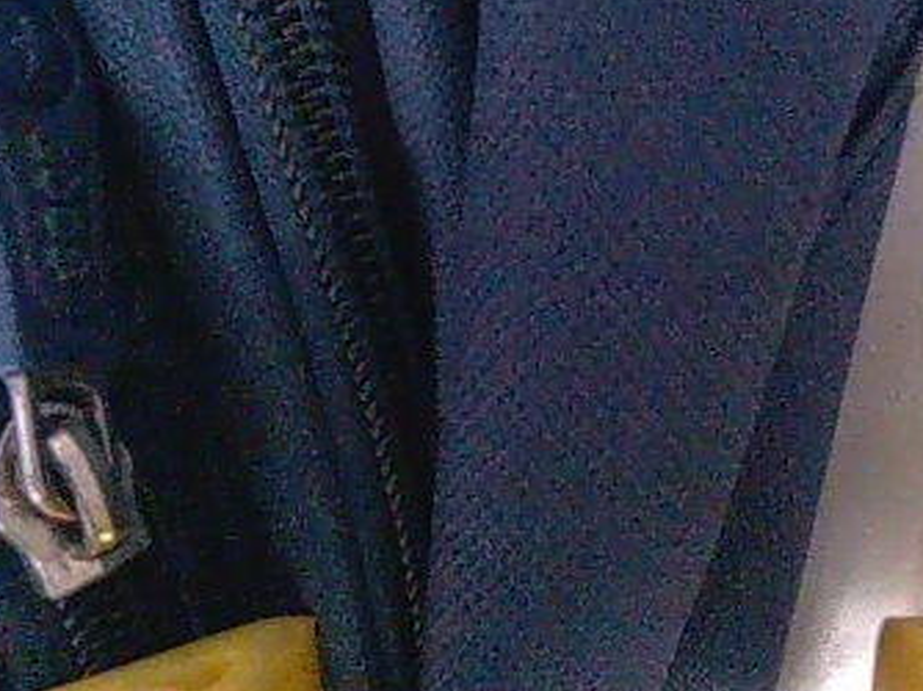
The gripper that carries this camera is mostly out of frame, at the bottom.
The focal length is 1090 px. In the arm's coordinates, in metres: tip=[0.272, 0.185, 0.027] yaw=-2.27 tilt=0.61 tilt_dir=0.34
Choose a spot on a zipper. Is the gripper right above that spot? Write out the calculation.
Zipper: pixel (239, 4)
Spot straight below the gripper: (604, 674)
Offset right in the picture ≈ -0.024 m
Offset up in the picture ≈ 0.056 m
Picture right, in the arm's axes = (cos(yaw), sin(yaw)) = (cos(-2.27), sin(-2.27)) = (-0.644, -0.765)
Picture up, in the arm's axes = (-sin(yaw), cos(yaw)) = (0.765, -0.644)
Move = offset right × picture right + offset up × picture up = -0.024 × (-0.644, -0.765) + 0.056 × (0.765, -0.644) = (0.058, -0.018) m
Goal = tip + move = (0.272, 0.185) + (0.058, -0.018) = (0.330, 0.167) m
Distance to move = √(0.058² + (-0.018)²) = 0.061 m
Lined up (within 0.02 m)? 0.061 ≥ 0.02, so no
